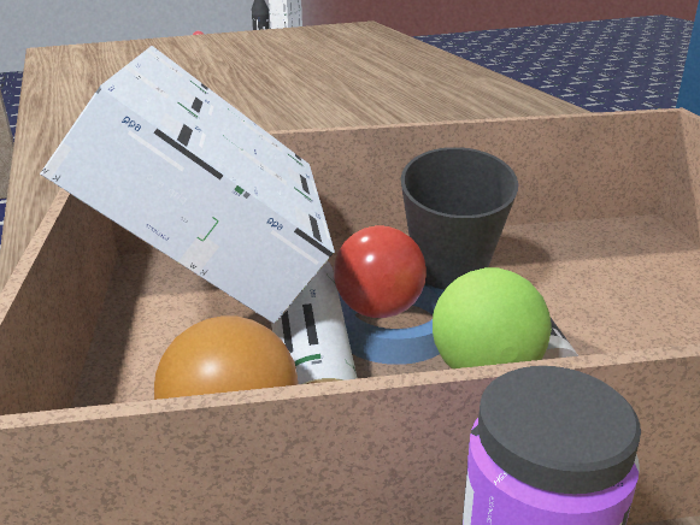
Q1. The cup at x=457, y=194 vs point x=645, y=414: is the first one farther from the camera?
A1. Yes

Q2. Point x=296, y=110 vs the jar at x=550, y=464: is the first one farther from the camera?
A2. Yes

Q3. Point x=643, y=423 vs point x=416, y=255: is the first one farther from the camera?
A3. No

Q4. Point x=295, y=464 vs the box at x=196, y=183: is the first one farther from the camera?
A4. No

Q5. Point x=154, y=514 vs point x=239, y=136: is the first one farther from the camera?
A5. No

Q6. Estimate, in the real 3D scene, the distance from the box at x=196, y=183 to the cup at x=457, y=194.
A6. 266 mm

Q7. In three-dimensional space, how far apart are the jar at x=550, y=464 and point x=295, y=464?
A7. 141 mm

